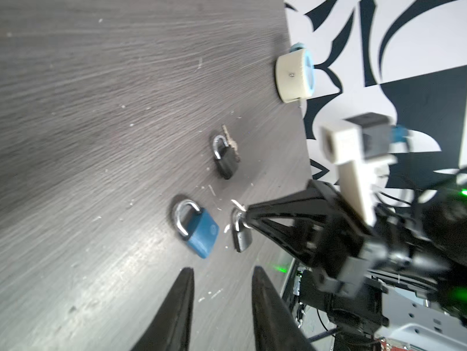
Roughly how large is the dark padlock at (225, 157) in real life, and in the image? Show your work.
Real size: about 5.1 cm
Edge pixels: (217, 135), (232, 176)
Size in pixels = sqrt((232 - 217)^2 + (176 - 135)^2) = 44 px
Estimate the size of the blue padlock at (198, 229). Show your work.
Real size: about 6.1 cm
Edge pixels: (177, 203), (212, 246)
Size in pixels = sqrt((212 - 177)^2 + (246 - 203)^2) = 55 px
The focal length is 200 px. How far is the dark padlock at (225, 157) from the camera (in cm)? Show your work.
Distance from the camera = focal length * real size / size in pixels = 200 * 5.1 / 44 = 23.2 cm
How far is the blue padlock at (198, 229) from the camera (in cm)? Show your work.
Distance from the camera = focal length * real size / size in pixels = 200 * 6.1 / 55 = 22.2 cm
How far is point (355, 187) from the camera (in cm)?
17.3
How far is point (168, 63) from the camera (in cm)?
19.0
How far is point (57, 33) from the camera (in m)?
0.124
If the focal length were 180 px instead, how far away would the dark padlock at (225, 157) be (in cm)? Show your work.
Distance from the camera = focal length * real size / size in pixels = 180 * 5.1 / 44 = 20.9 cm
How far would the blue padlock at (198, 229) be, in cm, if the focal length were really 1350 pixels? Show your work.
Distance from the camera = focal length * real size / size in pixels = 1350 * 6.1 / 55 = 149.7 cm
